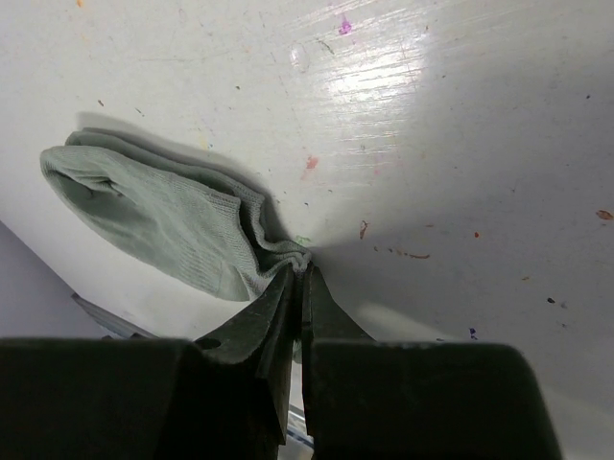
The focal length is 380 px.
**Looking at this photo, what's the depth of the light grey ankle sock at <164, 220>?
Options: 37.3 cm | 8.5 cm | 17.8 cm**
17.8 cm

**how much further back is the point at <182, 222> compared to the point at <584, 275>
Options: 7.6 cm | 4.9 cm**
7.6 cm

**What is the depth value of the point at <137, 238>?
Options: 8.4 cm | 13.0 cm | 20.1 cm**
20.1 cm

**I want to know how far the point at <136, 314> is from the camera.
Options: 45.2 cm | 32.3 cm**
45.2 cm

